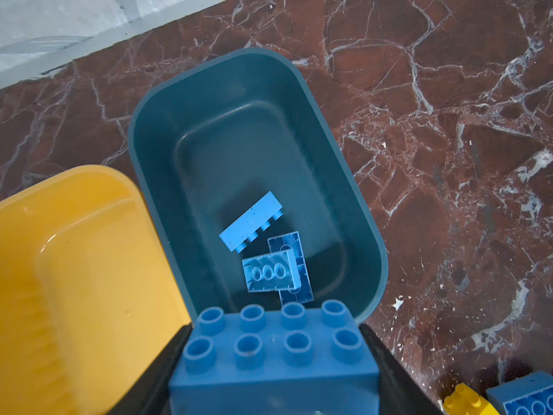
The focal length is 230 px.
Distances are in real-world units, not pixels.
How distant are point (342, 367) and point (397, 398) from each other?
15 mm

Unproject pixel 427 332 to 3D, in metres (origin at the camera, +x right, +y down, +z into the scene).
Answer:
(0.159, 0.123, 0.247)

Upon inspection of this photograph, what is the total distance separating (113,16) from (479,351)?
565 mm

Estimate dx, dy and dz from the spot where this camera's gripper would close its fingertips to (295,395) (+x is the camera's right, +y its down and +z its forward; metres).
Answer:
(0.006, 0.001, -0.026)

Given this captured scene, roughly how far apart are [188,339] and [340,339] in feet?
0.176

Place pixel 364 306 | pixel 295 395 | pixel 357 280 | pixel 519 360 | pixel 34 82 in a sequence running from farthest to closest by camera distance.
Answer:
pixel 34 82
pixel 519 360
pixel 357 280
pixel 364 306
pixel 295 395

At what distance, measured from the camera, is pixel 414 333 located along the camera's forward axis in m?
0.246

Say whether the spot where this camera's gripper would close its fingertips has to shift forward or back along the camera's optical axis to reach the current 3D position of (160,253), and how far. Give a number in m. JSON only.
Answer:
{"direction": "forward", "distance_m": 0.093}

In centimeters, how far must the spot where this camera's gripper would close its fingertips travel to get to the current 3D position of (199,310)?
11.4

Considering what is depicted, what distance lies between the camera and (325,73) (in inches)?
11.12

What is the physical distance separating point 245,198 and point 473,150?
271 millimetres

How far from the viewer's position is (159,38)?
28.6 cm

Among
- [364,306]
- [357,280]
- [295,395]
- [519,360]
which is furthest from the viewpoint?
[519,360]

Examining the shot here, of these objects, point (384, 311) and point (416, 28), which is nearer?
point (384, 311)

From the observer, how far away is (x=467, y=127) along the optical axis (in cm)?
27.6

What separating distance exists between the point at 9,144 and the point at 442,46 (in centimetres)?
52.9

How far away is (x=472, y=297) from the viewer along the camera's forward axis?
252 millimetres

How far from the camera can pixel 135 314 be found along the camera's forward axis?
241mm

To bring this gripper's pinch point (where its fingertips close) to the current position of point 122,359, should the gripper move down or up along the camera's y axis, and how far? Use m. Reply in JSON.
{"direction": "down", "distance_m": 0.094}

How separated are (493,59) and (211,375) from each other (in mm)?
423

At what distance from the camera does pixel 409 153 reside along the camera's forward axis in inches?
10.68

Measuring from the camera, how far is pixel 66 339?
0.235 m

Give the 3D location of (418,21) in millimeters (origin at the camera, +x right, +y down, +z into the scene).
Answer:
(180, -220, 293)

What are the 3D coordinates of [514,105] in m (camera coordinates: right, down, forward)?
(0.288, -0.115, 0.281)

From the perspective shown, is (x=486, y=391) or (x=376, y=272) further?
(x=486, y=391)

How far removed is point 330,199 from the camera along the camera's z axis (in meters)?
0.249

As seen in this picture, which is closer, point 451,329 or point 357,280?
point 357,280
